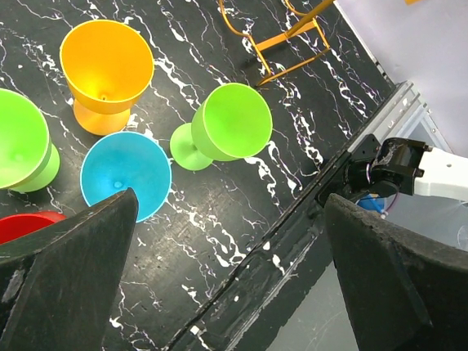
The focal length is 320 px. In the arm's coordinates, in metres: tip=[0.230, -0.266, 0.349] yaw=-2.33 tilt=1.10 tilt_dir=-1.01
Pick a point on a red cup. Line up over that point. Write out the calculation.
Red cup: pixel (10, 232)
Spot straight below the gripper: (150, 205)
Offset right in the image ≈ -0.115 m
Offset up in the image ≈ -0.025 m
Image right, in the arm's axes = (cos(yaw), sin(yaw)) = (cos(-2.33), sin(-2.33)) = (-0.688, -0.725)
Image up, in the arm's axes = (-sin(yaw), cos(yaw)) = (0.725, -0.688)
Move = offset right · image right + offset up · image up = -0.115 · (-0.688, -0.725) + (-0.025) · (0.725, -0.688) = (0.061, 0.101) m
Goal = tip + move = (0.230, -0.266) + (0.061, 0.101) = (0.291, -0.165) m
Length of the move = √(0.061² + 0.101²) = 0.118 m
Lined up before moving (within 0.02 m)? 0.118 ≥ 0.02, so no
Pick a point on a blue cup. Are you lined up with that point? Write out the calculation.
Blue cup: pixel (128, 175)
Spot straight below the gripper: (150, 205)
Offset right in the image ≈ -0.010 m
Offset up in the image ≈ 0.038 m
Image right, in the arm's axes = (cos(yaw), sin(yaw)) = (cos(-2.33), sin(-2.33)) = (-0.688, -0.725)
Image up, in the arm's axes = (-sin(yaw), cos(yaw)) = (0.725, -0.688)
Move = offset right · image right + offset up · image up = -0.010 · (-0.688, -0.725) + 0.038 · (0.725, -0.688) = (0.034, -0.019) m
Goal = tip + move = (0.230, -0.266) + (0.034, -0.019) = (0.264, -0.285) m
Length of the move = √(0.034² + (-0.019)²) = 0.039 m
Lined up (within 0.02 m)? 0.039 ≥ 0.02, so no
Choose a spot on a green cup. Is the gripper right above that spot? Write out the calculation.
Green cup: pixel (234, 122)
Spot straight below the gripper: (150, 205)
Offset right in the image ≈ 0.108 m
Offset up in the image ≈ 0.105 m
Image right, in the arm's axes = (cos(yaw), sin(yaw)) = (cos(-2.33), sin(-2.33)) = (-0.688, -0.725)
Image up, in the arm's axes = (-sin(yaw), cos(yaw)) = (0.725, -0.688)
Move = offset right · image right + offset up · image up = 0.108 · (-0.688, -0.725) + 0.105 · (0.725, -0.688) = (0.002, -0.151) m
Goal = tip + move = (0.230, -0.266) + (0.002, -0.151) = (0.232, -0.417) m
Length of the move = √(0.002² + (-0.151)²) = 0.151 m
Lined up (within 0.02 m)? 0.151 ≥ 0.02, so no
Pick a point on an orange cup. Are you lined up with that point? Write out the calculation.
Orange cup: pixel (108, 60)
Spot straight below the gripper: (150, 205)
Offset right in the image ≈ -0.045 m
Offset up in the image ≈ 0.156 m
Image right, in the arm's axes = (cos(yaw), sin(yaw)) = (cos(-2.33), sin(-2.33)) = (-0.688, -0.725)
Image up, in the arm's axes = (-sin(yaw), cos(yaw)) = (0.725, -0.688)
Move = offset right · image right + offset up · image up = -0.045 · (-0.688, -0.725) + 0.156 · (0.725, -0.688) = (0.144, -0.075) m
Goal = tip + move = (0.230, -0.266) + (0.144, -0.075) = (0.374, -0.341) m
Length of the move = √(0.144² + (-0.075)²) = 0.162 m
Lined up (within 0.02 m)? 0.162 ≥ 0.02, so no
